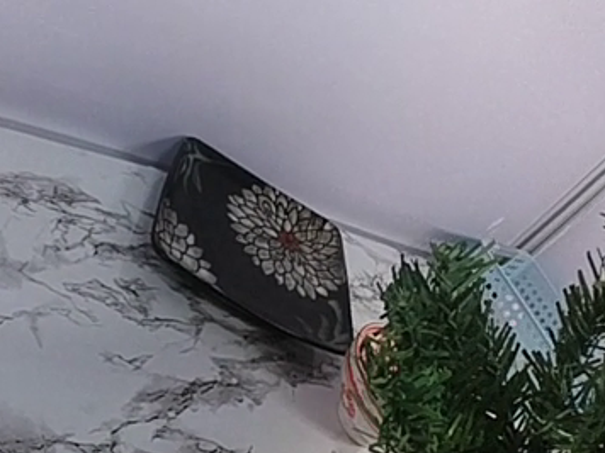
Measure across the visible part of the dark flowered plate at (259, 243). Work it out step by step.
True size ≈ 19.9 cm
Edge pixels: (160, 189), (350, 307)
Apparent size = √((350 - 160)² + (307 - 189)²) = 224 px
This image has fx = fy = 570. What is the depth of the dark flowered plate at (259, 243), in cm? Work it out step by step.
Distance from the camera = focal length · true size / apparent size = 570 · 19.9 / 224 = 50.6 cm
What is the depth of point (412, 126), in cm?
61.7
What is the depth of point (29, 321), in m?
0.330
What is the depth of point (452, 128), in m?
0.635
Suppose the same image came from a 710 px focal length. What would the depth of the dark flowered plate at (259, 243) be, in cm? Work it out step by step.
Distance from the camera = focal length · true size / apparent size = 710 · 19.9 / 224 = 63.1 cm
